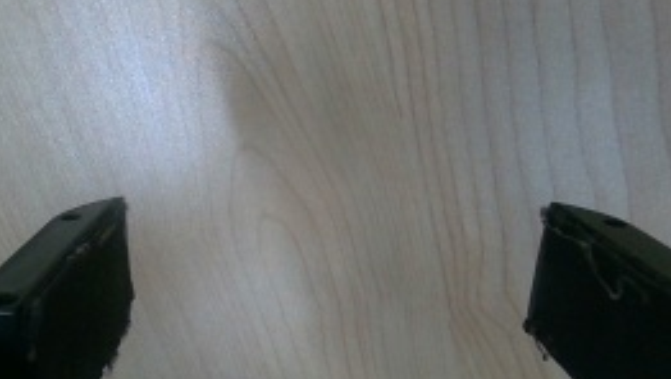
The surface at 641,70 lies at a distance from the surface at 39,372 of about 159 millimetres.
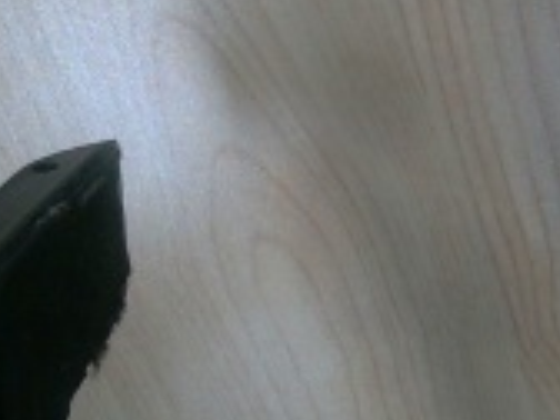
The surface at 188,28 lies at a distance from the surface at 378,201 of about 54 millimetres.
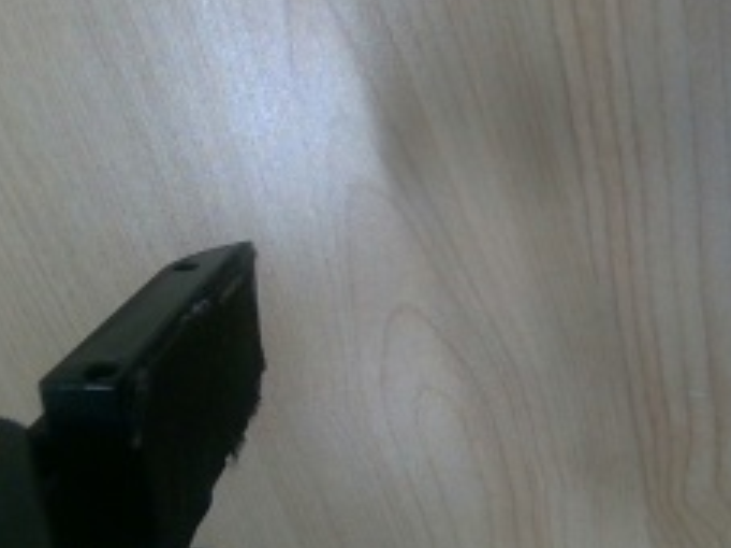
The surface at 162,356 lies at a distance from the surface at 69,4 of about 101 millimetres.
